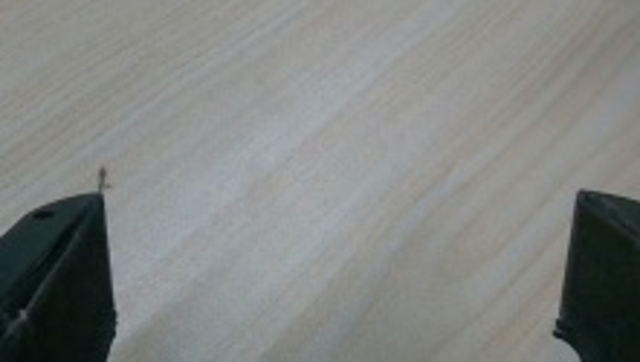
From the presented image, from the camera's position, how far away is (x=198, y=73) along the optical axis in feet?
0.492

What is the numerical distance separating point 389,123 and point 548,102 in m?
0.044

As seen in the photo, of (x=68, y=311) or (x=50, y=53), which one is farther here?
(x=50, y=53)

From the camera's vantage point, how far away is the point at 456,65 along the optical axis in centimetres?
16.5

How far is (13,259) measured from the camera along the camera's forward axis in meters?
0.072

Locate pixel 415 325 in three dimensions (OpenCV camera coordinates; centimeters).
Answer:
(1.9, 2.9, 12.9)

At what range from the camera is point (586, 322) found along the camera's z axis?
8.6 cm

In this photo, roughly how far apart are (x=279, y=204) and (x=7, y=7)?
84mm

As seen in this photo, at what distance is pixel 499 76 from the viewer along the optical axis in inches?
6.53

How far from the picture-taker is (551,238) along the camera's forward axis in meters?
0.144

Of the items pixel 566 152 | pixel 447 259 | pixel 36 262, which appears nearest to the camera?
pixel 36 262

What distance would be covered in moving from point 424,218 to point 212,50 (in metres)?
0.065

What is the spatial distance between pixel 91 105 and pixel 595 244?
0.354 feet

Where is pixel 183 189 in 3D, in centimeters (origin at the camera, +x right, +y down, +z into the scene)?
(-2.9, 0.2, 13.4)

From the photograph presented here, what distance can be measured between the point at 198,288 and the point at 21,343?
60mm

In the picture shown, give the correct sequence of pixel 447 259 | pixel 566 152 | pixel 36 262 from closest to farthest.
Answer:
pixel 36 262, pixel 447 259, pixel 566 152

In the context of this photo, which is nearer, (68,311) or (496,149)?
(68,311)

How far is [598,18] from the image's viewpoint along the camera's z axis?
0.183m

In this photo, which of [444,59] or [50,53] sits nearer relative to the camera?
[50,53]

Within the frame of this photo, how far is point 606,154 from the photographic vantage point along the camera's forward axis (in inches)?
6.26

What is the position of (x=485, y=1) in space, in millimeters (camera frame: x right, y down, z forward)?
(46, -50, 178)

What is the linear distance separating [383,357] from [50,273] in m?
0.072

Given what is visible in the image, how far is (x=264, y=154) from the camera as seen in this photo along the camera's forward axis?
0.142m
